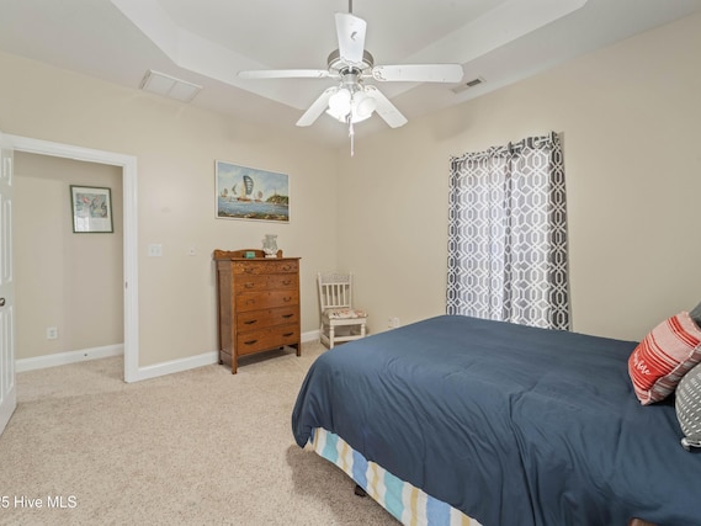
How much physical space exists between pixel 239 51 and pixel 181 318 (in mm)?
2598

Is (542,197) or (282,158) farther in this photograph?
(282,158)

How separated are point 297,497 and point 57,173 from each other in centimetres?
410

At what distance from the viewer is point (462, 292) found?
3292 millimetres

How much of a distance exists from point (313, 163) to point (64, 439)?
367 centimetres

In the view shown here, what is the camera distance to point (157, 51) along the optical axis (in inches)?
100

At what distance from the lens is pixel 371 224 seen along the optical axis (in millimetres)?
4283

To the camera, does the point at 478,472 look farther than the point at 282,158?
No

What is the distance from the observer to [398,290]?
3.97 m

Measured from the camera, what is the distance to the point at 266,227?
4.13 m

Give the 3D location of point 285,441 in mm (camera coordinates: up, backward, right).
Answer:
(-1154, -2185, -419)

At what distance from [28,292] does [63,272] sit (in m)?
0.34

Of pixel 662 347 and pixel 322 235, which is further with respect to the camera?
pixel 322 235

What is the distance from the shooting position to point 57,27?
2.32 m

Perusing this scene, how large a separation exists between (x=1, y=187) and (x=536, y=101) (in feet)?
13.3

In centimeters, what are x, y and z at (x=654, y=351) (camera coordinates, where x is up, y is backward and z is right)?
(-34, -127, 117)

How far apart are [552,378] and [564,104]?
2.30m

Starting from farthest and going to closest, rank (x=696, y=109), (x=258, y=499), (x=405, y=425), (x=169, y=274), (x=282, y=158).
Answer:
(x=282, y=158) → (x=169, y=274) → (x=696, y=109) → (x=258, y=499) → (x=405, y=425)

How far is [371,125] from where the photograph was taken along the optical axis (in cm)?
398

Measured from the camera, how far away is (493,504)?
112 centimetres

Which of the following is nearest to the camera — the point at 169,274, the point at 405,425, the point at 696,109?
the point at 405,425

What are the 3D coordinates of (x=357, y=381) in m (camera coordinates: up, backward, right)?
(-0.57, -1.62, 0.04)

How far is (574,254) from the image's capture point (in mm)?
2594
